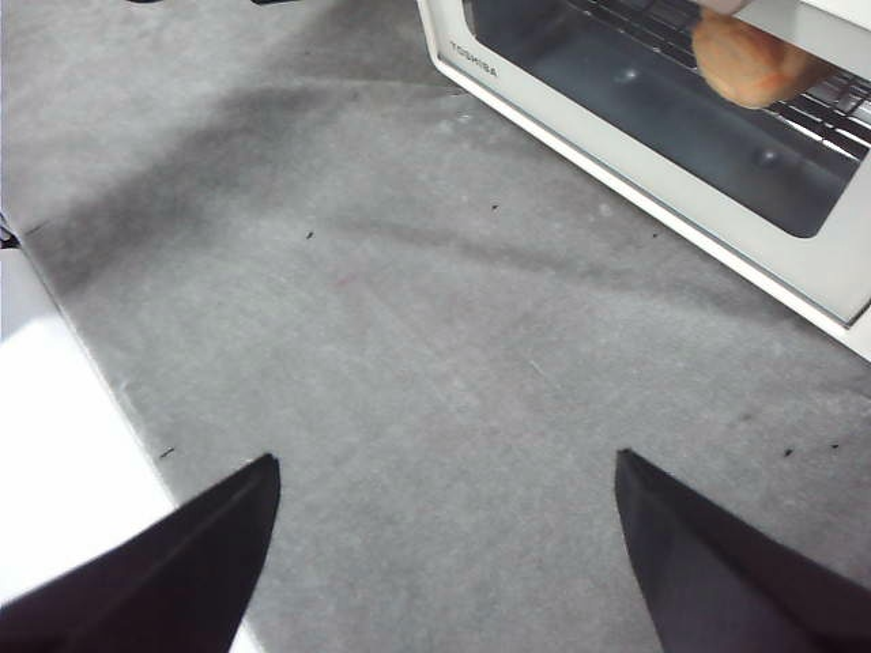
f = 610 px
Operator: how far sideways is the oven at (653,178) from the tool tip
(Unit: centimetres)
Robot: Just about 11.2cm to the right.
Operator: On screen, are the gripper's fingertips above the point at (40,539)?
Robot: Yes.
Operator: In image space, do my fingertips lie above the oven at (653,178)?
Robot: No.
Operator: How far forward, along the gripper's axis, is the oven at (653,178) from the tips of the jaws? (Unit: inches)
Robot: Something like 9.2in.
